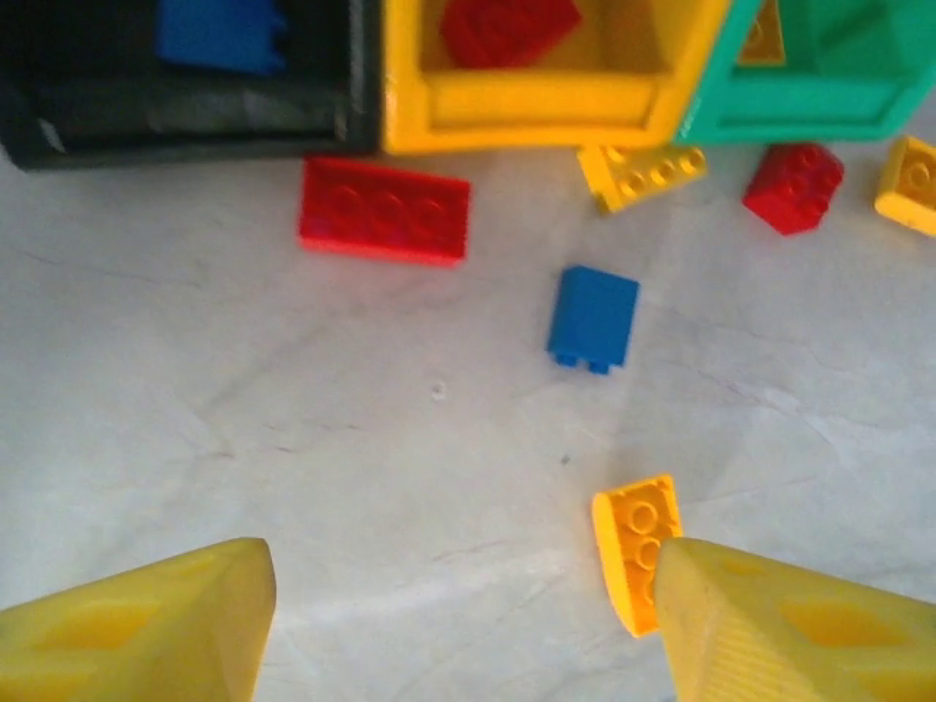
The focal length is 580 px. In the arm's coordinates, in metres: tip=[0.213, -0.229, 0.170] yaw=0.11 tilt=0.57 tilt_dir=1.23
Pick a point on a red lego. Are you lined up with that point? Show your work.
Red lego: at (372, 211)
Going straight down, the gripper lands at: (364, 458)
Error right in the image ≈ 0.001 m
Error up in the image ≈ 0.097 m
Image right, in the arm's axes = (cos(yaw), sin(yaw)) = (cos(0.11), sin(0.11)) = (0.994, 0.110)
Image up, in the arm's axes = (-sin(yaw), cos(yaw)) = (-0.110, 0.994)
Move = error right * image right + error up * image up = 0.001 * (0.994, 0.110) + 0.097 * (-0.110, 0.994) = (-0.010, 0.097) m
Goal = tip + move = (0.213, -0.229) + (-0.010, 0.097) = (0.203, -0.132) m
Length of the move = sqrt((-0.010)^2 + 0.097^2) = 0.098 m
Lined up (within 0.02 m)? 0.098 >= 0.02, so no
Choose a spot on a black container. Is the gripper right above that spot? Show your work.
Black container: at (89, 98)
Going straight down, the gripper lands at: (364, 458)
Error right in the image ≈ -0.089 m
Error up in the image ≈ 0.120 m
Image right, in the arm's axes = (cos(yaw), sin(yaw)) = (cos(0.11), sin(0.11)) = (0.994, 0.110)
Image up, in the arm's axes = (-sin(yaw), cos(yaw)) = (-0.110, 0.994)
Move = error right * image right + error up * image up = -0.089 * (0.994, 0.110) + 0.120 * (-0.110, 0.994) = (-0.102, 0.109) m
Goal = tip + move = (0.213, -0.229) + (-0.102, 0.109) = (0.111, -0.120) m
Length of the move = sqrt((-0.102)^2 + 0.109^2) = 0.149 m
Lined up (within 0.02 m)? 0.149 >= 0.02, so no
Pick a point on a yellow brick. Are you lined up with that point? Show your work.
Yellow brick: at (622, 179)
Going straight down, the gripper lands at: (364, 458)
Error right in the image ≈ 0.106 m
Error up in the image ≈ 0.117 m
Image right, in the arm's axes = (cos(yaw), sin(yaw)) = (cos(0.11), sin(0.11)) = (0.994, 0.110)
Image up, in the arm's axes = (-sin(yaw), cos(yaw)) = (-0.110, 0.994)
Move = error right * image right + error up * image up = 0.106 * (0.994, 0.110) + 0.117 * (-0.110, 0.994) = (0.092, 0.128) m
Goal = tip + move = (0.213, -0.229) + (0.092, 0.128) = (0.305, -0.101) m
Length of the move = sqrt(0.092^2 + 0.128^2) = 0.158 m
Lined up (within 0.02 m)? 0.158 >= 0.02, so no
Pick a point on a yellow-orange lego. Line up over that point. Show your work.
Yellow-orange lego: at (904, 201)
Going straight down, the gripper lands at: (364, 458)
Error right in the image ≈ 0.260 m
Error up in the image ≈ 0.118 m
Image right, in the arm's axes = (cos(yaw), sin(yaw)) = (cos(0.11), sin(0.11)) = (0.994, 0.110)
Image up, in the arm's axes = (-sin(yaw), cos(yaw)) = (-0.110, 0.994)
Move = error right * image right + error up * image up = 0.260 * (0.994, 0.110) + 0.118 * (-0.110, 0.994) = (0.245, 0.146) m
Goal = tip + move = (0.213, -0.229) + (0.245, 0.146) = (0.458, -0.083) m
Length of the move = sqrt(0.245^2 + 0.146^2) = 0.285 m
Lined up before moving (within 0.02 m)? 0.285 >= 0.02, so no
